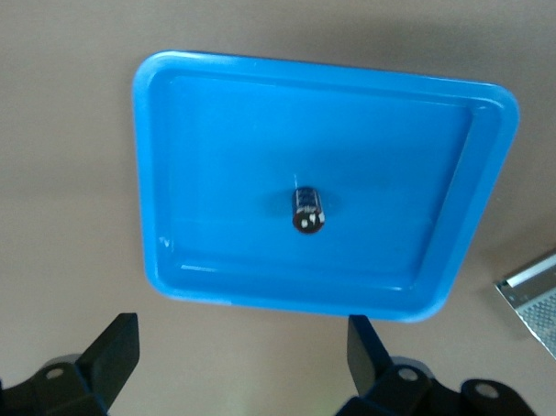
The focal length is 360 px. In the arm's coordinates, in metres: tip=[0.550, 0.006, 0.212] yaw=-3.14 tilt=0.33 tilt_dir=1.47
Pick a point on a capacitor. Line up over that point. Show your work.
Capacitor: at (308, 213)
Going straight down, the gripper lands at: (261, 174)
Offset right in the image ≈ 0.044 m
Offset up in the image ≈ -0.023 m
Image right, in the arm's axes = (cos(yaw), sin(yaw)) = (cos(-3.14), sin(-3.14)) = (-1.000, -0.002)
Image up, in the arm's axes = (-sin(yaw), cos(yaw)) = (0.002, -1.000)
Move = offset right * image right + offset up * image up = 0.044 * (-1.000, -0.002) + (-0.023) * (0.002, -1.000) = (-0.044, 0.023) m
Goal = tip + move = (0.550, 0.006) + (-0.044, 0.023) = (0.506, 0.029) m
Distance to move = sqrt((-0.044)^2 + 0.023^2) = 0.050 m
Lined up already (within 0.02 m)? 0.050 >= 0.02, so no
